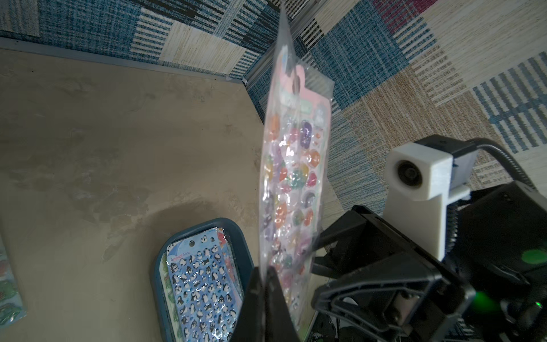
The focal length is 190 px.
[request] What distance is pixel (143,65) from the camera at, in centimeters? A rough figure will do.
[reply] 45 cm
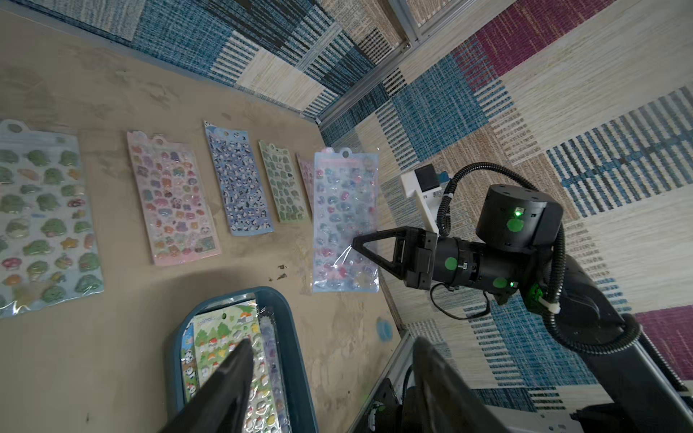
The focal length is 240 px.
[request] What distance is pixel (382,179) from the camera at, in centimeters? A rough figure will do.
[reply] 79 cm
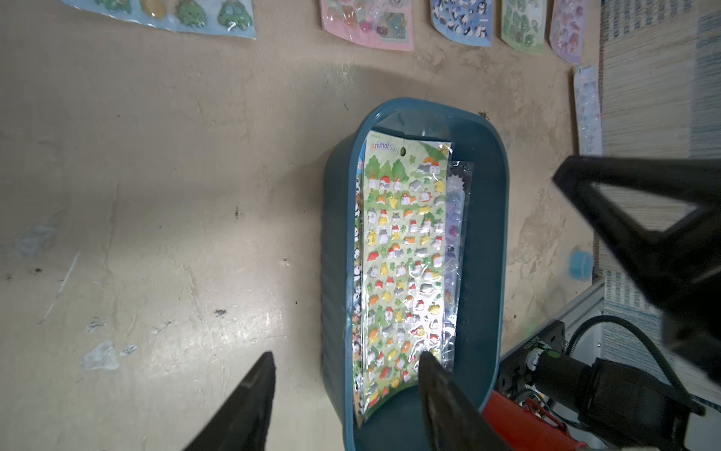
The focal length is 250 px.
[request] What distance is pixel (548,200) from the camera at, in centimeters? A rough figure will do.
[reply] 39 cm
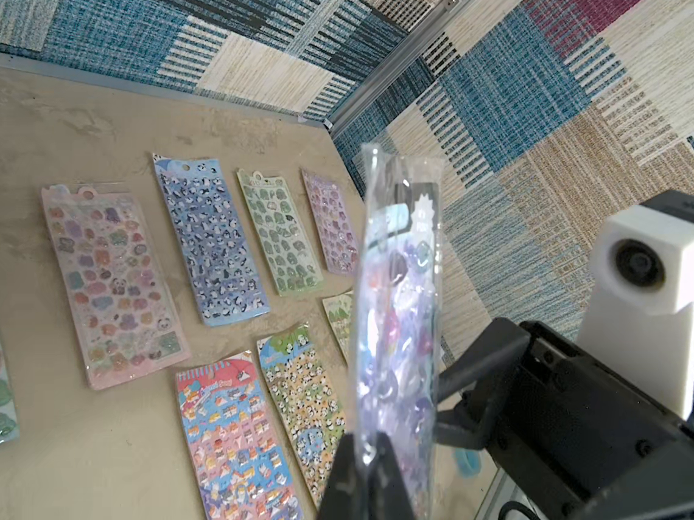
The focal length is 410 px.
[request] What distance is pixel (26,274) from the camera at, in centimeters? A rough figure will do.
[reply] 37 cm
